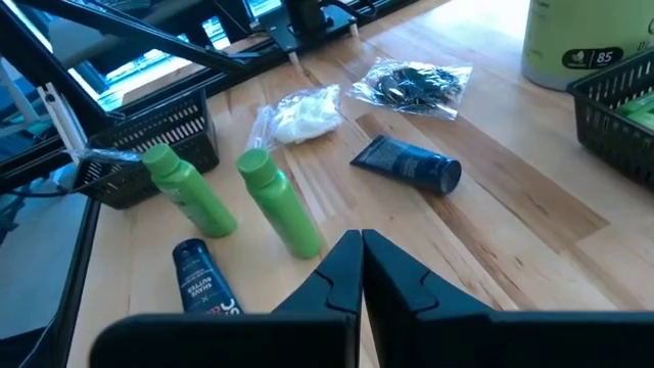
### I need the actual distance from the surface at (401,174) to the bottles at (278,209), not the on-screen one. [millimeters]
~114 mm

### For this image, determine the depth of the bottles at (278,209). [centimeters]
~22.1 cm

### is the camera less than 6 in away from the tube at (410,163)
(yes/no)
no

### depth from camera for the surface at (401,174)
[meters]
~0.280 m

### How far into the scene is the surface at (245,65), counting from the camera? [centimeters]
~50.9 cm

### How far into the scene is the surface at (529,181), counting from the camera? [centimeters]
~25.6 cm

